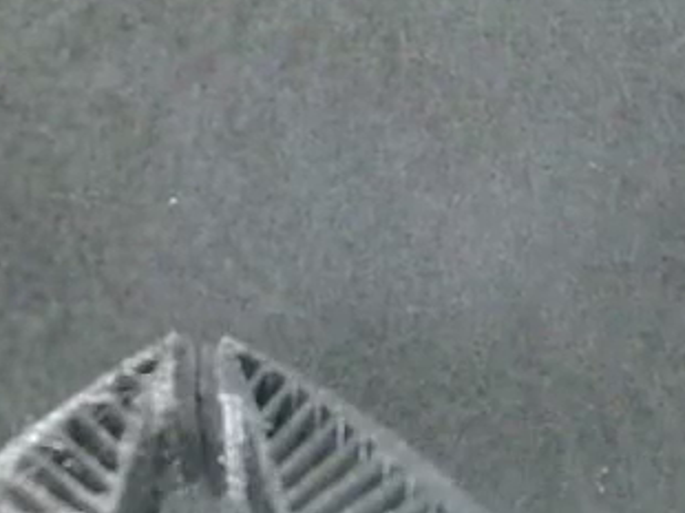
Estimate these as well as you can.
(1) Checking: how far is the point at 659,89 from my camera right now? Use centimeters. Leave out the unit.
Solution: 19.9
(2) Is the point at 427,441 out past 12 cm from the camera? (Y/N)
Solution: Y.
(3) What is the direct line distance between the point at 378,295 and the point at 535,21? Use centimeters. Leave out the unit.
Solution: 6.2
